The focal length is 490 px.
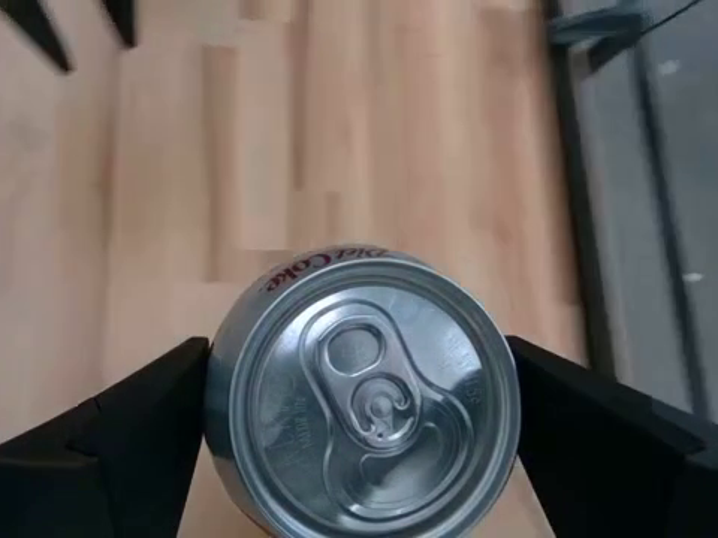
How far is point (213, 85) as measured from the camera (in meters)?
0.39

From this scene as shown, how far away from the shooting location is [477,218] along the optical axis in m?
0.43

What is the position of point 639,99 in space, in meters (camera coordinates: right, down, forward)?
(0.937, -0.571, 1.719)

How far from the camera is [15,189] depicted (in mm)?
330

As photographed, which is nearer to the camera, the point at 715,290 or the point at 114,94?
the point at 114,94

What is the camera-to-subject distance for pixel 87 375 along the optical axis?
0.32m

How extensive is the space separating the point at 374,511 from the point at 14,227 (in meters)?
0.35

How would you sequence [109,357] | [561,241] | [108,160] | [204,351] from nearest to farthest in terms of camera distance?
[204,351] → [109,357] → [108,160] → [561,241]

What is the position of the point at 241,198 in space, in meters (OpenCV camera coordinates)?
(-0.093, -0.056, 0.376)

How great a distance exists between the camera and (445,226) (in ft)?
1.38

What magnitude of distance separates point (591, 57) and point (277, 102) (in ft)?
1.07

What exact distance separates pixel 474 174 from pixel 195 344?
1.249 ft

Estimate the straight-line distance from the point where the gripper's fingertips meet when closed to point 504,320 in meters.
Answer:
0.33

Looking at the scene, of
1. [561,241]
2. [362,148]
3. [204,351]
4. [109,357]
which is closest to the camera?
[204,351]

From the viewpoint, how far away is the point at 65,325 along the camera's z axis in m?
0.32

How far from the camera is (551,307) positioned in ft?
1.42

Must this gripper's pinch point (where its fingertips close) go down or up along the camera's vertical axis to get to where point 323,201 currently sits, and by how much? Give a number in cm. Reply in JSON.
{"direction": "up", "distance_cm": 7.5}

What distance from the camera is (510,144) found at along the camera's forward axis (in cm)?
45.6

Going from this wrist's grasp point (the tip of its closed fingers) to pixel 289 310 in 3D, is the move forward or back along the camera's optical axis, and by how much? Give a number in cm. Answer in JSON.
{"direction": "back", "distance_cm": 2.4}

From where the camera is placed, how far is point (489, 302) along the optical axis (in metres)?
0.42

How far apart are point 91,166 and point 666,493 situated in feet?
1.27

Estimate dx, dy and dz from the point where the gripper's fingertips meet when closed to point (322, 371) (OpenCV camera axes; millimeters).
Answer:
(-6, -1, -24)

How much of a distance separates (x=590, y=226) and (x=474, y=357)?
0.40m

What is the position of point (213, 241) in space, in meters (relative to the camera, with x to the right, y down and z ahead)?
(-0.112, -0.021, 0.363)

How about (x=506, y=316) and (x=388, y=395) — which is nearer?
(x=388, y=395)

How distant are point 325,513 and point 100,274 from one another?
12.38 inches
